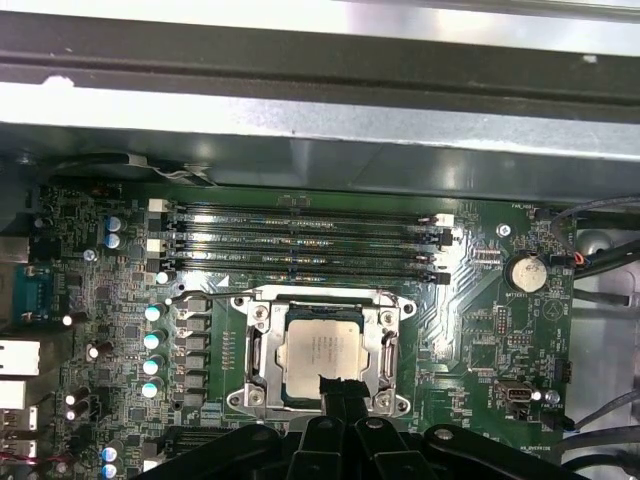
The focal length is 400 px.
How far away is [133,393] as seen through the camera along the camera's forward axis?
0.221 m

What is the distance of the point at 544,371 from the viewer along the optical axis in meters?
0.229

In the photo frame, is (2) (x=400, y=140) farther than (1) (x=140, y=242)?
No

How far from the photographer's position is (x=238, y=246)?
0.219 metres

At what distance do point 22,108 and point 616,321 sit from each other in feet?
1.000

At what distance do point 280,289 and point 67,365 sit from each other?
127 millimetres

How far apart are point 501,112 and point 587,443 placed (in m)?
0.205

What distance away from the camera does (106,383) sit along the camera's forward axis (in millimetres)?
220

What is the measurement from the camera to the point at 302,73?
0.069 m

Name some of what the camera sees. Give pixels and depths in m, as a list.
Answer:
- motherboard (470, 320): 0.227 m
- cpu (320, 350): 0.216 m

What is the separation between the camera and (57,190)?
0.217 metres

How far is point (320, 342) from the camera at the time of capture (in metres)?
0.215

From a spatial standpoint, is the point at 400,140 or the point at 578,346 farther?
the point at 578,346

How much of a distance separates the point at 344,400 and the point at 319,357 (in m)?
0.078

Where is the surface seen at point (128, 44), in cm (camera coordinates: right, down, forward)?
(-3.3, -3.5, 6.8)

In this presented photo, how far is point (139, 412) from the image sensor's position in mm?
220

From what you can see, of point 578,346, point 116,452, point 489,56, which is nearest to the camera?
point 489,56

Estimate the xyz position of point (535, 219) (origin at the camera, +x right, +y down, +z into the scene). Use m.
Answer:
(0.125, -0.015, 0.227)
